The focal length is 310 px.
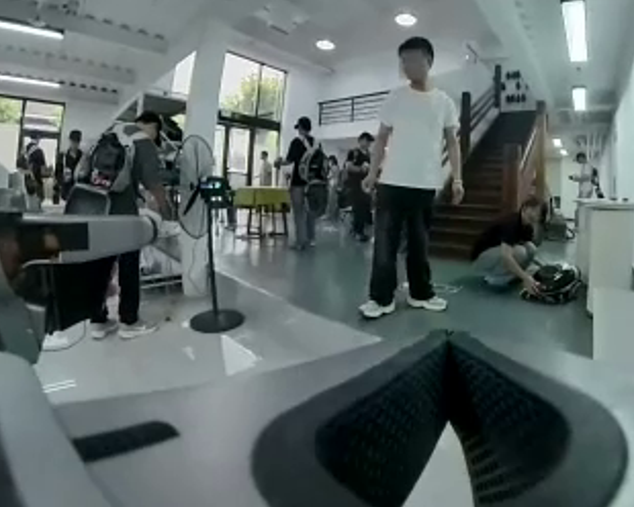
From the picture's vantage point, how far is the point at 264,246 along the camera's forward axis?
14.297 ft

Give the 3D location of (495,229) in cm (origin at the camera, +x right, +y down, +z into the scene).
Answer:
(137.5, -14.7, 214.6)

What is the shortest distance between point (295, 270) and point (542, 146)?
395.8cm

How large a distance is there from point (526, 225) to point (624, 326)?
1.703 m

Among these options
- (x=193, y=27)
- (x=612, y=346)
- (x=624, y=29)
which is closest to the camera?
(x=612, y=346)

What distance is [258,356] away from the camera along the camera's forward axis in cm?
214.9

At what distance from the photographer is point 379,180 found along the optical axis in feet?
6.156

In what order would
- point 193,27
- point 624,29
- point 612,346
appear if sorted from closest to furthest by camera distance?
point 612,346
point 624,29
point 193,27

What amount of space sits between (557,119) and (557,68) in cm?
151.2

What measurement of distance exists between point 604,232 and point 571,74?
121.23 inches

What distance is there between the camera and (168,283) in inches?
133.95

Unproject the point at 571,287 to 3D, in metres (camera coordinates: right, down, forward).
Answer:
(1.765, 0.339, 1.734)

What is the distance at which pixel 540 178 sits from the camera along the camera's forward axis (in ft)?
12.375

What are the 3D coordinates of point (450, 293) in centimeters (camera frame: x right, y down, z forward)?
(100.0, 34.2, 226.8)

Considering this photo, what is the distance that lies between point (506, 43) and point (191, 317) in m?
3.858

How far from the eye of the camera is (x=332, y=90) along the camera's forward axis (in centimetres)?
732.5

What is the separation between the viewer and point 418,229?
6.226 ft

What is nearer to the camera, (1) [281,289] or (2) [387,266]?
(2) [387,266]

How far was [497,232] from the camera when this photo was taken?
2.130 meters

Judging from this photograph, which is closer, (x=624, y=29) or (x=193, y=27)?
(x=624, y=29)

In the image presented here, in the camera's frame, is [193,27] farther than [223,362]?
Yes

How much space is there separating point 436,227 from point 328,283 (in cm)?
184.7

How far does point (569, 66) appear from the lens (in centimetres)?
247.3
